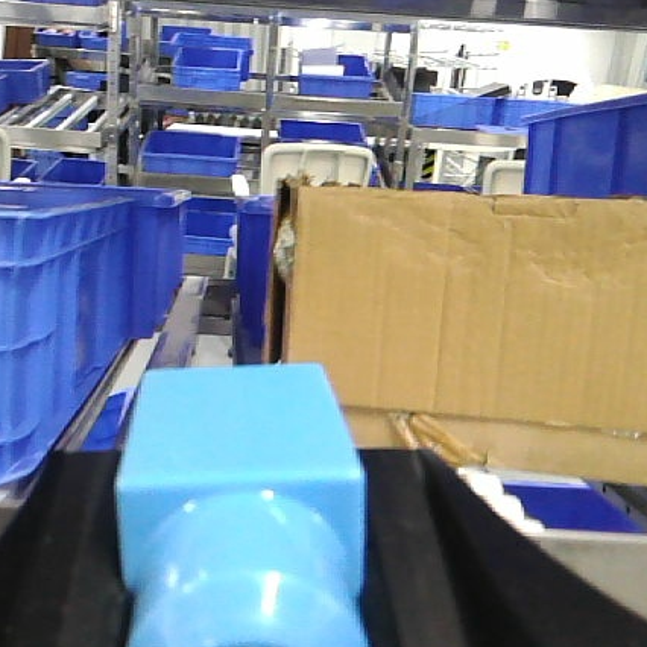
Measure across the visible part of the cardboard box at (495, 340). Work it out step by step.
True size ≈ 18.4 cm
Opposite edges: (491, 463), (500, 197)
Size in the image = √((500 − 491)² + (463 − 197)²) = 266 px
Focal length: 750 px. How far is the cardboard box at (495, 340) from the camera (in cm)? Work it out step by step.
Distance = focal length × true size ÷ size in the image = 750 × 18.4 ÷ 266 = 51.9 cm
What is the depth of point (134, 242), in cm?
84.9
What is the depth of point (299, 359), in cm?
51.6
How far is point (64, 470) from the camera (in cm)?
10.5
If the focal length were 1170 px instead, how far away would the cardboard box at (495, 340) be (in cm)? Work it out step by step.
Distance = focal length × true size ÷ size in the image = 1170 × 18.4 ÷ 266 = 80.9 cm
